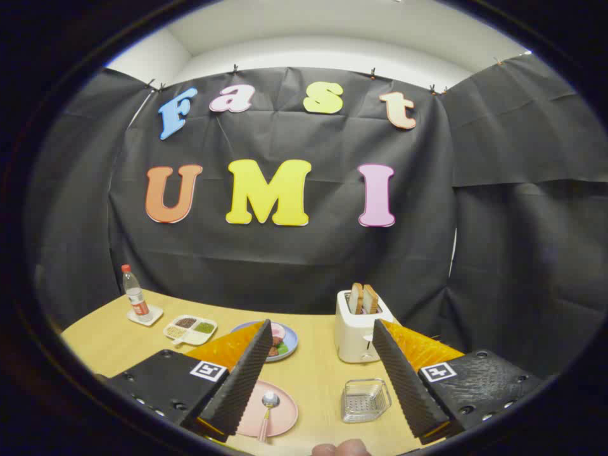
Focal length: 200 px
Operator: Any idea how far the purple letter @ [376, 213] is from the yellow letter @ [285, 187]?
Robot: 39.7 centimeters.
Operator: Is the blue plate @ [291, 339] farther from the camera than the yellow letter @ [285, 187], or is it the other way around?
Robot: The yellow letter.
